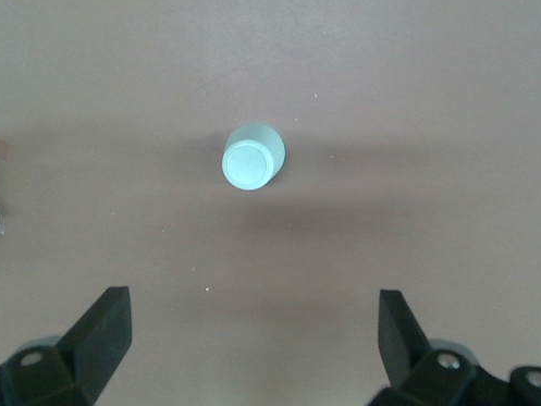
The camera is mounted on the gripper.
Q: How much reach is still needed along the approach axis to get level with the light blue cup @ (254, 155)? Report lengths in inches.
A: 11.5 in.
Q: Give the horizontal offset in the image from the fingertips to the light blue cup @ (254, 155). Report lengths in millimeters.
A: Left by 22 mm.
